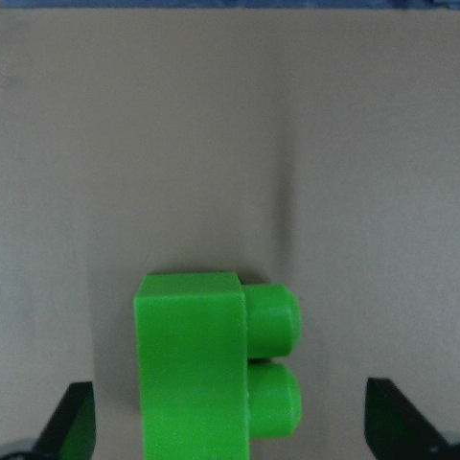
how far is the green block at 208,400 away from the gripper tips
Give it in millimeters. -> approx. 11 mm
